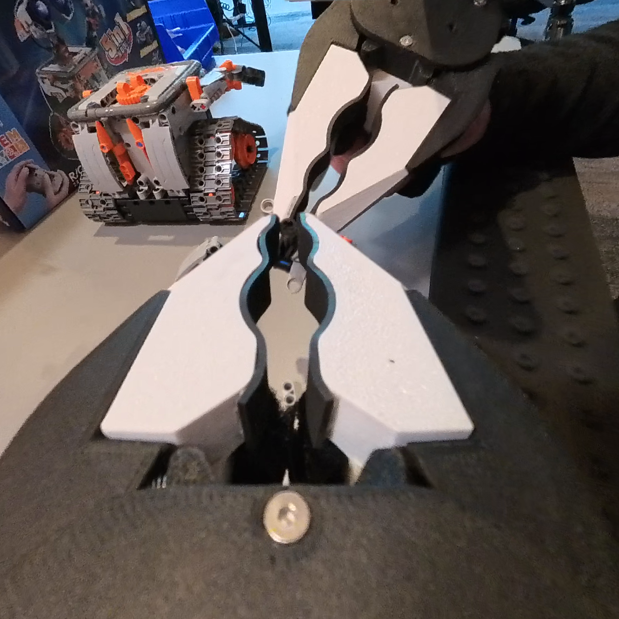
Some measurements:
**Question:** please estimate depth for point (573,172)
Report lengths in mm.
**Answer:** The depth is 292 mm.

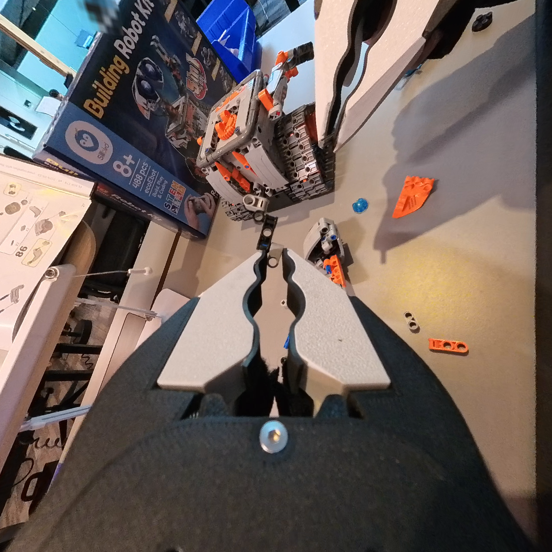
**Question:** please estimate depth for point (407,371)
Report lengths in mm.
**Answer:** The depth is 66 mm.

